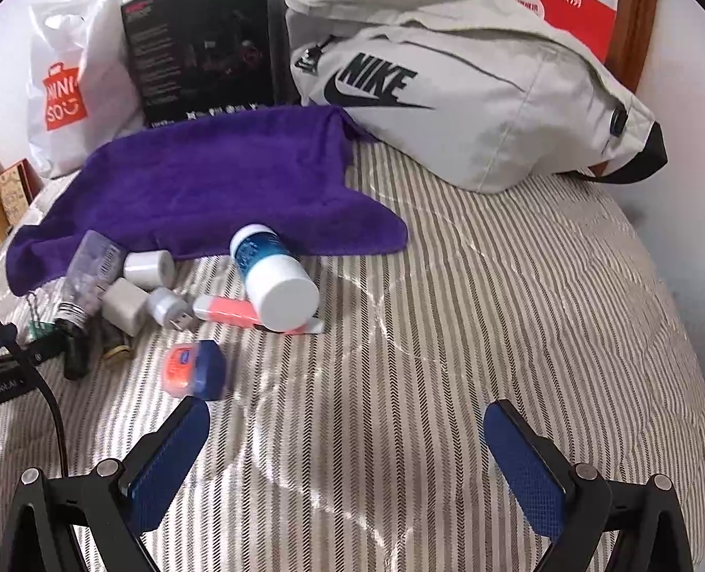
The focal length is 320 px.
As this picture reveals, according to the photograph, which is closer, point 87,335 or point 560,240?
point 87,335

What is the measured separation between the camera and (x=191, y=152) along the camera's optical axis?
33.7 cm

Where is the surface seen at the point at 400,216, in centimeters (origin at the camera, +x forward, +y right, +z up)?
(27.1, 4.1, 6.0)

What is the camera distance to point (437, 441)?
0.517 feet

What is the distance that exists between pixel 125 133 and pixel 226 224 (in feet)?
1.187

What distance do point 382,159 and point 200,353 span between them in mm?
266

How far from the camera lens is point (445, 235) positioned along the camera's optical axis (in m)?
0.257

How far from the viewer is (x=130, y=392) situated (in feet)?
0.542

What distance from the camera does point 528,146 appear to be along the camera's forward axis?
23.9 cm

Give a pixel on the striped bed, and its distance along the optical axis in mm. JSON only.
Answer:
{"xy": [446, 318], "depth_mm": 207}

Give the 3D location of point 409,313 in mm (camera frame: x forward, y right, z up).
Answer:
(209, 37, -18)

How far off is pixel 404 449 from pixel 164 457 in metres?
0.124

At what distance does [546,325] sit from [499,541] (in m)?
0.153

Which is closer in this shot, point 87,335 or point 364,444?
point 364,444

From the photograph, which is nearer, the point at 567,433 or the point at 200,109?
the point at 567,433

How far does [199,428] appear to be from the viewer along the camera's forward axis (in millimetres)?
94

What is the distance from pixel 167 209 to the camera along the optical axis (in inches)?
10.62

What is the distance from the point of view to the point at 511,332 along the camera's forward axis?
0.661ft
